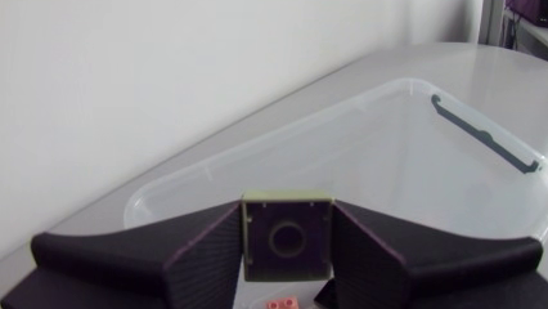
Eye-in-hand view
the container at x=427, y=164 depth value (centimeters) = 27
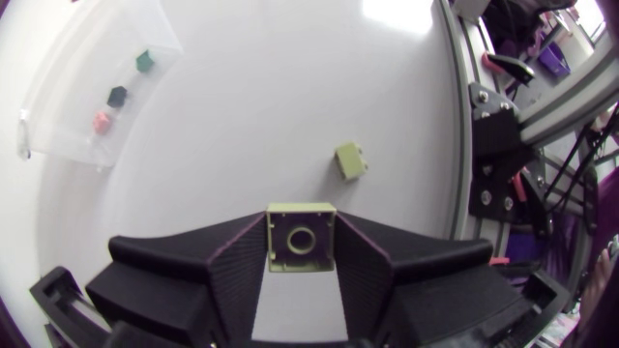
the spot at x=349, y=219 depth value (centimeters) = 9
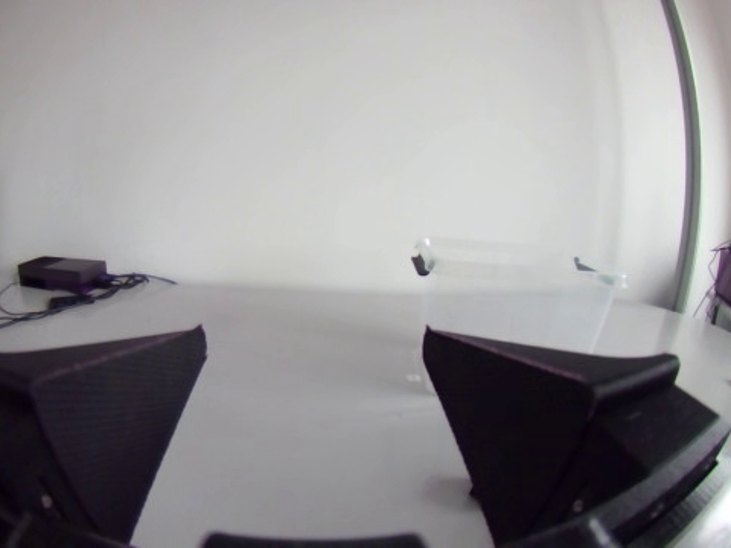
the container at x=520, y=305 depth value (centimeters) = 38
